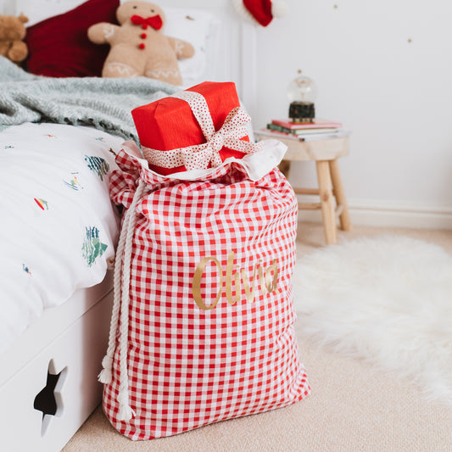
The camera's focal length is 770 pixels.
The span of the red and white gingham sack from edge to edge is 0.37 metres.
The drawstring tassel at pixel (124, 309) is approximately 0.03 metres in width.
The red and white gingham sack sits 1.57 metres from the camera.
Physically, the red bow tie on plush is about 0.12 metres in length.
